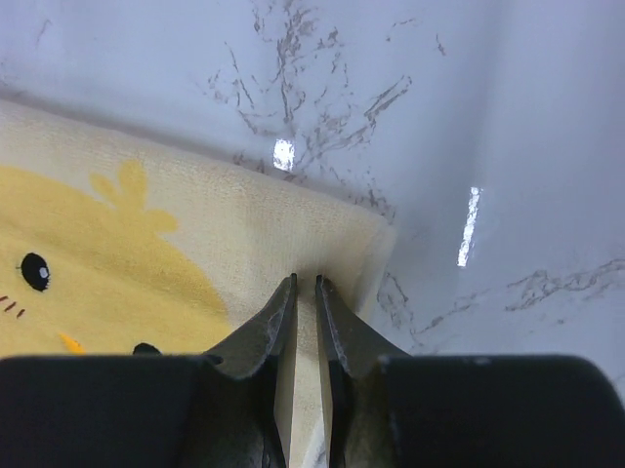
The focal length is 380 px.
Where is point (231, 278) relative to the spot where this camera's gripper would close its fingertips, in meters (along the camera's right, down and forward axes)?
(-0.031, -0.003, 0.009)

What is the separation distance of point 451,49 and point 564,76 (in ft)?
0.113

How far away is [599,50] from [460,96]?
39 mm

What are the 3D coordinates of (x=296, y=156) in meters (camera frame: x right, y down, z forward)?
(-0.005, -0.029, 0.143)

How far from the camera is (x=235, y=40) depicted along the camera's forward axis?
0.139 meters

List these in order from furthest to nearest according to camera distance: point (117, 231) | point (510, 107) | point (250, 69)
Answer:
1. point (117, 231)
2. point (250, 69)
3. point (510, 107)

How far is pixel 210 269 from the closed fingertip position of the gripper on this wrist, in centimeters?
4.2

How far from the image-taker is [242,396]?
0.046 m

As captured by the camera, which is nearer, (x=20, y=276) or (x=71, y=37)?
(x=71, y=37)

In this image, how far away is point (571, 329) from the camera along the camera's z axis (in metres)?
0.132

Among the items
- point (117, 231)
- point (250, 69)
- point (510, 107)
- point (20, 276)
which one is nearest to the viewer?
point (510, 107)

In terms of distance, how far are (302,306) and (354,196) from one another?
49 millimetres

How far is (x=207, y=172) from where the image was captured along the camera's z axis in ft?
0.496

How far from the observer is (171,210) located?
0.520 ft

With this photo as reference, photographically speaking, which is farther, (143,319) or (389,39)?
(143,319)

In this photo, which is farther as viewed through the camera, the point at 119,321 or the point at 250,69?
the point at 119,321

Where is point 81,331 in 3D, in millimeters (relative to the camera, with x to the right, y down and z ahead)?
(-115, 49, 191)

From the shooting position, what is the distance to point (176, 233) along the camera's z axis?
0.527 feet

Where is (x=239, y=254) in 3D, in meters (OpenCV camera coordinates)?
(-0.029, 0.008, 0.155)

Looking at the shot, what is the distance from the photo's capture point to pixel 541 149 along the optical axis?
12.0 centimetres

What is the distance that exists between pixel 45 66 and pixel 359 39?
0.137 m

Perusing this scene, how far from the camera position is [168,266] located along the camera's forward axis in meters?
0.166

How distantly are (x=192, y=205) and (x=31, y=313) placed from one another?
4.70 inches

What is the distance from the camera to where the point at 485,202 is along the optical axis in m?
0.129

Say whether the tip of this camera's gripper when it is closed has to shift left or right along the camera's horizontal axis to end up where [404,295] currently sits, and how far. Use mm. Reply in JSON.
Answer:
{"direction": "right", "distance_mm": 38}

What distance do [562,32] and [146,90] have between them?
14.7 centimetres

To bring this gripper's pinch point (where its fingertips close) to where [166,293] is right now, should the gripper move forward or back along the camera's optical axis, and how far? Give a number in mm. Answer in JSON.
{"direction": "forward", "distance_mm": 20}
